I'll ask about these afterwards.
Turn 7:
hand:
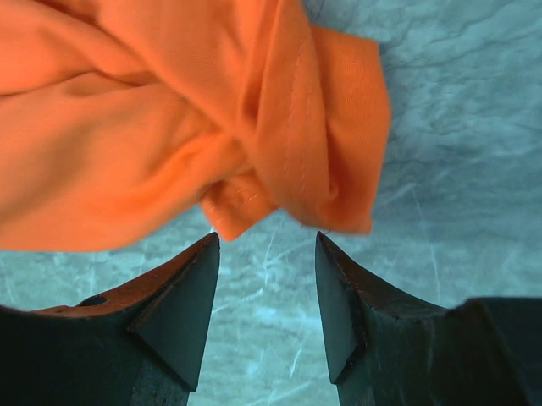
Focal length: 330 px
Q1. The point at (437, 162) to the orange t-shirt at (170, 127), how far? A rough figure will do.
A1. 0.12 m

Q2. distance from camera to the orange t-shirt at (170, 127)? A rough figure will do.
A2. 0.15 m

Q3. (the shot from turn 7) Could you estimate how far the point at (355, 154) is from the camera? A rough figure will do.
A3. 0.14 m

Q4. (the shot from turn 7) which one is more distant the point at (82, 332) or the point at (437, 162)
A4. the point at (437, 162)

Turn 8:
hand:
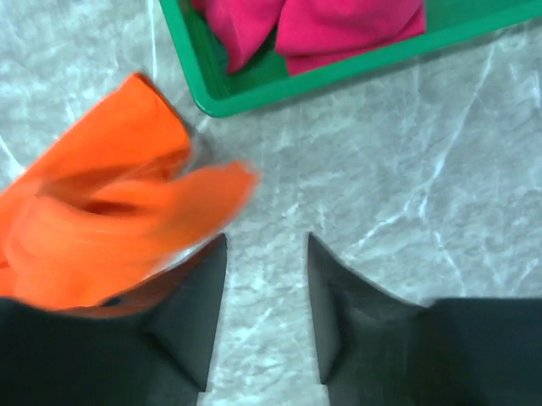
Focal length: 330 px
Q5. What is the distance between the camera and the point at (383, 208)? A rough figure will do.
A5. 0.31 m

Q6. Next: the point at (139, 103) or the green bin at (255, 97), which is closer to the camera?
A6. the green bin at (255, 97)

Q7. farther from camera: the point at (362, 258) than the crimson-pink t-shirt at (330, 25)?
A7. yes

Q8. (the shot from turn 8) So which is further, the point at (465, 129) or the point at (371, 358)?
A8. the point at (465, 129)

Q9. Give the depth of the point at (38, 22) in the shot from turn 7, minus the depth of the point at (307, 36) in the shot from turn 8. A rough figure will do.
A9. -0.09 m

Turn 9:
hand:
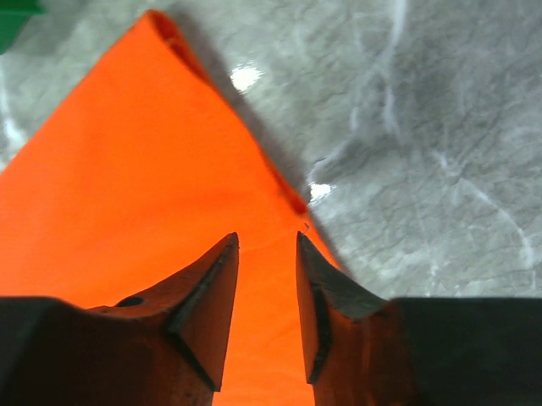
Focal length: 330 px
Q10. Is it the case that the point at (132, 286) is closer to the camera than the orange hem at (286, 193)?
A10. no

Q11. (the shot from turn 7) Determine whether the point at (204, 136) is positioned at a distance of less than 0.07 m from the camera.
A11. no

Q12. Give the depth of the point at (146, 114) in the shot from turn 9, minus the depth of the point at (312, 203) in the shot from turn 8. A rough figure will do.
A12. -0.13 m

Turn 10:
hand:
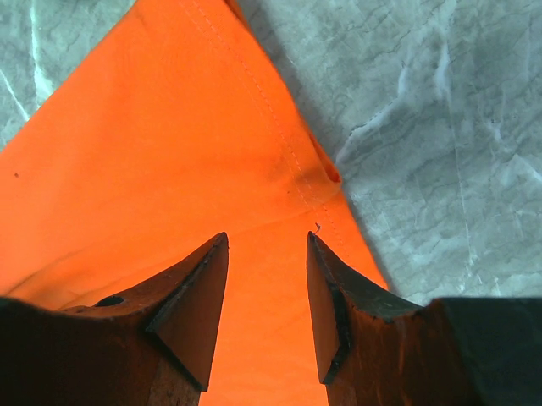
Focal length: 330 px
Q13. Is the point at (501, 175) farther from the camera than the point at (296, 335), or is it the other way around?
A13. the point at (296, 335)

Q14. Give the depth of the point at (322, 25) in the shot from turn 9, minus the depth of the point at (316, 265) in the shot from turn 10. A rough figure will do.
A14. 0.03 m

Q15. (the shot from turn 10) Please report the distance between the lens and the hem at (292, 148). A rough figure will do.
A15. 0.17 m

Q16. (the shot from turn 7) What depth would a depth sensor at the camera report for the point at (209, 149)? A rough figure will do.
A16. 0.15 m

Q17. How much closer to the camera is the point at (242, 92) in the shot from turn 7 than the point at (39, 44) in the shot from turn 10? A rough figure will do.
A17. 0.04 m

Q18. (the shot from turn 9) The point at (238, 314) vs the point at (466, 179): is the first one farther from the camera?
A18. yes

